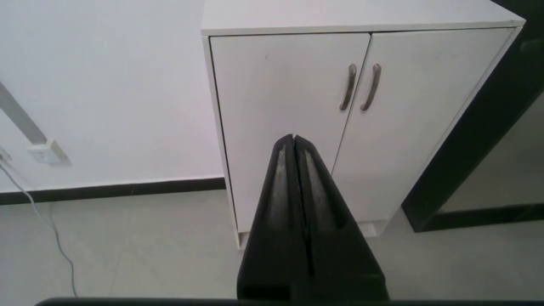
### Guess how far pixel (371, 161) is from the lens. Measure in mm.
672 millimeters.

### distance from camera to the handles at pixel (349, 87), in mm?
489 millimeters.

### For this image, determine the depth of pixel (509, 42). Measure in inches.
18.8 inches.

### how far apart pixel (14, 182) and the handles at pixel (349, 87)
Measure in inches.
46.2 inches.

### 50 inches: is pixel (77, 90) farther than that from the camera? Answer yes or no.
No.

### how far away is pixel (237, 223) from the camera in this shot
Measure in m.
0.820 meters.

